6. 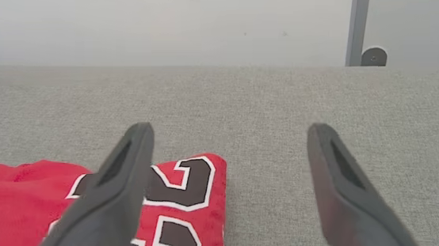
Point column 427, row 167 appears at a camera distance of 0.29 m.
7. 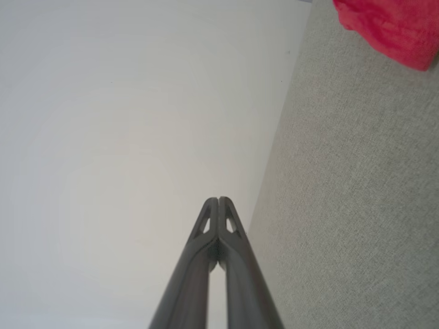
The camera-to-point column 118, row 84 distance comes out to 0.52 m.
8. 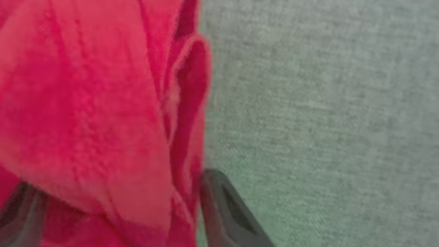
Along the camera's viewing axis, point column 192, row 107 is 0.09 m out.
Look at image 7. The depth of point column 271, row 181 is 0.36 m.
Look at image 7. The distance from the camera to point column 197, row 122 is 0.57 m.
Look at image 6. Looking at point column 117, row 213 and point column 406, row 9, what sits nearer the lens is point column 117, row 213.
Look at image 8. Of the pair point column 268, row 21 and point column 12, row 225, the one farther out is point column 268, row 21.
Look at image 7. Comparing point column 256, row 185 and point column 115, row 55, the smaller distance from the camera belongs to point column 115, row 55.
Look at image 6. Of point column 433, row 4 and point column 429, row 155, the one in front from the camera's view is point column 429, row 155.
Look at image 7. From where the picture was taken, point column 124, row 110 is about 0.54 m away.
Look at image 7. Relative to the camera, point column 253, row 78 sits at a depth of 0.56 m.
